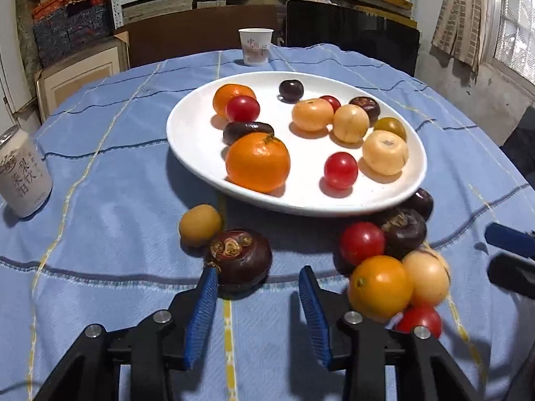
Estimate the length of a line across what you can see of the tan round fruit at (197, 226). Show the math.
True size ≈ 3.1 cm
Edges: (183, 243), (214, 208)
Size in the image = √((214 - 183)² + (243 - 208)²) = 47 px
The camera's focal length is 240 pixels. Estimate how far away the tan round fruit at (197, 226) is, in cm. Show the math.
Depth = focal length × true size / size in the image = 240 × 3.1 / 47 = 15.8 cm
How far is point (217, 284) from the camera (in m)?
0.126
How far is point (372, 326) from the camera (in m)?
0.070
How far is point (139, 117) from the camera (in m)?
0.284
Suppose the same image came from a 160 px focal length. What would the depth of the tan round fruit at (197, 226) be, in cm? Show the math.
Depth = focal length × true size / size in the image = 160 × 3.1 / 47 = 10.6 cm
